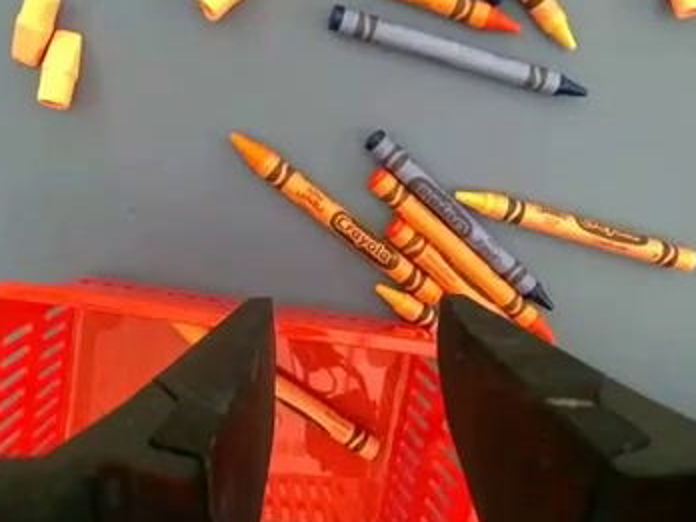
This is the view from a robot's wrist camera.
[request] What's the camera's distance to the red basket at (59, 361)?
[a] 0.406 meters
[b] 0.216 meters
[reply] [b] 0.216 meters
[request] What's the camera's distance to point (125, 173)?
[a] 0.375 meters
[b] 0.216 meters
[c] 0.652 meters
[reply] [b] 0.216 meters
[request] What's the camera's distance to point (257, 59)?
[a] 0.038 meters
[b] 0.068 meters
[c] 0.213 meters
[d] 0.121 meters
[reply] [c] 0.213 meters
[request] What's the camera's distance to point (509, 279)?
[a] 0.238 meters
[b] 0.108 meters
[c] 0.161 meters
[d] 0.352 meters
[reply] [a] 0.238 meters
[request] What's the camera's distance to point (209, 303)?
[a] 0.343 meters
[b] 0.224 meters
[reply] [b] 0.224 meters
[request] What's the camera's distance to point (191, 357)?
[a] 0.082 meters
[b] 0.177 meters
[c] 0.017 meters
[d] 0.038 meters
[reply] [a] 0.082 meters
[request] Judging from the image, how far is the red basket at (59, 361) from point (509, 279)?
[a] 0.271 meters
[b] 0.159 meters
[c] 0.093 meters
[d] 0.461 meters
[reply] [b] 0.159 meters
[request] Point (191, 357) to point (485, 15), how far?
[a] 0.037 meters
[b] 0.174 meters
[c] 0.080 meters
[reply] [b] 0.174 meters
